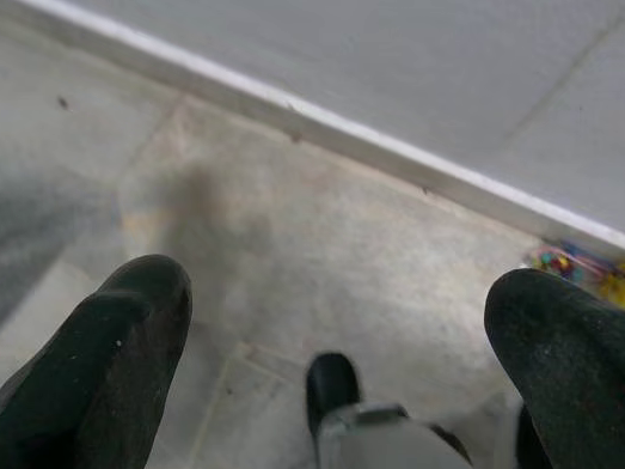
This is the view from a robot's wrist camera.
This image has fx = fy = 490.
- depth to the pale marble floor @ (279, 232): 26.9 in.
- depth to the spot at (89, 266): 26.2 in.
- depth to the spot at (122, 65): 28.0 in.
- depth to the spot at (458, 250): 26.9 in.
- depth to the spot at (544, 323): 3.3 in.
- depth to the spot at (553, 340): 3.1 in.
